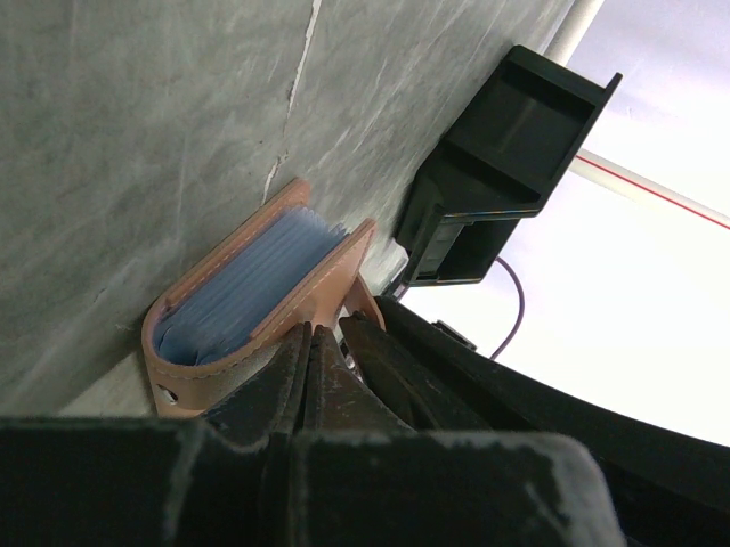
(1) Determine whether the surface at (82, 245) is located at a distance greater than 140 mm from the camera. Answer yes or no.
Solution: No.
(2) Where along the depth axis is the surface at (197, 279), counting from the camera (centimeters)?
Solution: I'd estimate 12.1 cm.
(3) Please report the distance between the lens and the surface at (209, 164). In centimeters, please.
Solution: Approximately 10.1 cm.
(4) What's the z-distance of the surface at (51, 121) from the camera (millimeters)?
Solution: It's 62 mm away.
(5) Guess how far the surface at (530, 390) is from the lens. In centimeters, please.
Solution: 15.9 cm or so.
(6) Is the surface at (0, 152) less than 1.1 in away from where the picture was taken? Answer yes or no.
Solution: No.
